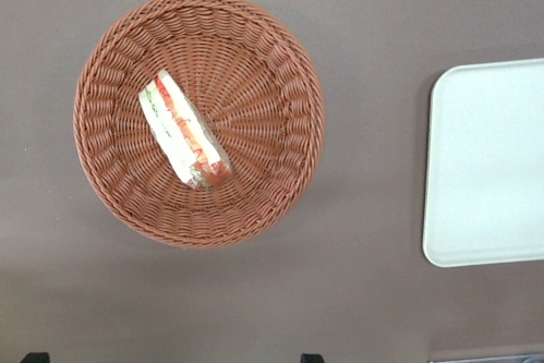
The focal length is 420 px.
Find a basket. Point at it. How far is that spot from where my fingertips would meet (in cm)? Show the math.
Where the fingertips would meet: pixel (178, 360), depth ≈ 16.3 cm
Basket: pixel (244, 71), depth ≈ 51.4 cm
Ahead = object depth − fingertip depth = 51.4 − 16.3 = 35.1 cm
Right of the fingertips ≈ 5.4 cm
Down from the fingertips ≈ -23.9 cm
Distance = √(ahead² + right² + down²) = √(35.1² + 5.4² + (-23.9)²) = 42.8 cm
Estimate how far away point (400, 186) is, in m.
0.567
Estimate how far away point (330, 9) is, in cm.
50.7
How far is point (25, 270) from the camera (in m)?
0.601
